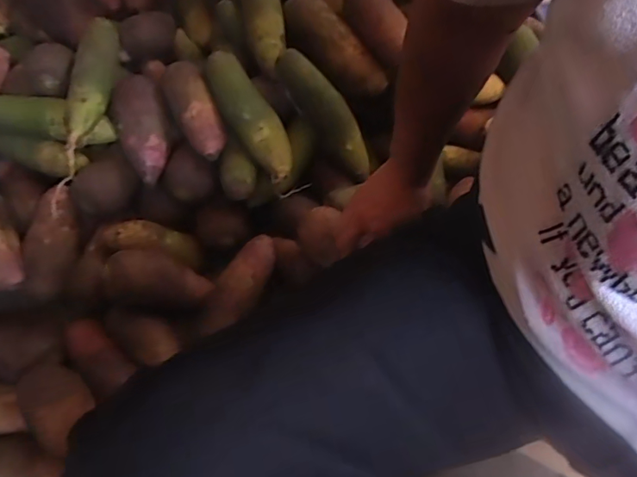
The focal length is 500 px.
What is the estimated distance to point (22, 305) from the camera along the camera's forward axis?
763 millimetres

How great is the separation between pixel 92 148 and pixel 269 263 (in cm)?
34.3

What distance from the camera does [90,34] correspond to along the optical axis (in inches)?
28.65

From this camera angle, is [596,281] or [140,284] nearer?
[596,281]

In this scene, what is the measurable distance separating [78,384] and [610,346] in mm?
604

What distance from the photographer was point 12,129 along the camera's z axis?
75.9cm

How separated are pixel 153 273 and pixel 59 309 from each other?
190mm

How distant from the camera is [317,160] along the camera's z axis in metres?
0.751

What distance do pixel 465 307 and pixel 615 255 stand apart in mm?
141

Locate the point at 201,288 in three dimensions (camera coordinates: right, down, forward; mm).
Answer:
(-161, 68, 696)

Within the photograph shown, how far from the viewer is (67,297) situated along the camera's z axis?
0.748 m

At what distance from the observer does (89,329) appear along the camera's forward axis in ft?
2.293

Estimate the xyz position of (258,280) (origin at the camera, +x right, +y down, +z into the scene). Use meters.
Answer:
(-0.080, 0.056, 0.673)

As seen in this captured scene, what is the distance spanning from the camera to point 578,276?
0.833ft

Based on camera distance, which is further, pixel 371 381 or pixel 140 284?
pixel 140 284

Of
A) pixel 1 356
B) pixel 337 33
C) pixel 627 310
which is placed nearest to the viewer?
pixel 627 310

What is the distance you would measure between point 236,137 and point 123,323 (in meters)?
0.291

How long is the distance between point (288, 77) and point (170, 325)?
371mm

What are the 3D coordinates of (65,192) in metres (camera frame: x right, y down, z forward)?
(-0.361, -0.066, 0.729)

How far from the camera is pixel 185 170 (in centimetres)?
72.2

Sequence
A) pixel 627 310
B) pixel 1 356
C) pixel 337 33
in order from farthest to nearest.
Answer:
1. pixel 337 33
2. pixel 1 356
3. pixel 627 310

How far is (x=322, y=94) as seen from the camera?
0.700 metres

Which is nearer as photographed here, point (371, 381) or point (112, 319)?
point (371, 381)
